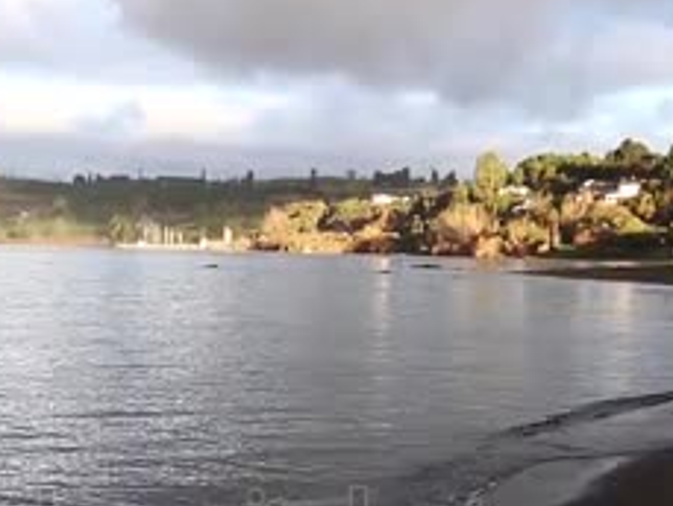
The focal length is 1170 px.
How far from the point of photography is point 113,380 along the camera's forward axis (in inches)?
1193

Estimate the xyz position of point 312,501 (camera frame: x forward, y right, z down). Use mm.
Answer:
(14997, -308, 3234)

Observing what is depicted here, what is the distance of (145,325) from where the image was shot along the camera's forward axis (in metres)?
53.3

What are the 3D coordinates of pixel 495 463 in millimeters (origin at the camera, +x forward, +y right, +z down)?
(17843, 2430, 3232)

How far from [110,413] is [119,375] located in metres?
7.82

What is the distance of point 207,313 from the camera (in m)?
62.7

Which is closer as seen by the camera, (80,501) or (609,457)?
(80,501)

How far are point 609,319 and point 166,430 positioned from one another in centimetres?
3940

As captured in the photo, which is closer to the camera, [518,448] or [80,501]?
[80,501]

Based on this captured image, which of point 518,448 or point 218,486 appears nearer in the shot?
point 218,486

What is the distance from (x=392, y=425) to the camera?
22.2 metres

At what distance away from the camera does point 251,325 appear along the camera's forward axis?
5376cm

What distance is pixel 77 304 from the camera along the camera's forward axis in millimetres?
71572

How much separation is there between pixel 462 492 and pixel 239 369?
59.8 feet

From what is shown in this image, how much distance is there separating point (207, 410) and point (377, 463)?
730cm

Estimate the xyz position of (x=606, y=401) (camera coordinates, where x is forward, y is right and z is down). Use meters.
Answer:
(26.38, 6.07, 3.36)

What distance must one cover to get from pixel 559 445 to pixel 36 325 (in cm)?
3666

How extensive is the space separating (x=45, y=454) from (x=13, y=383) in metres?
11.2

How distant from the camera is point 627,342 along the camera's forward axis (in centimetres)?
4326

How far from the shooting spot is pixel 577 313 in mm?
62791

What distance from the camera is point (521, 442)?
20022mm
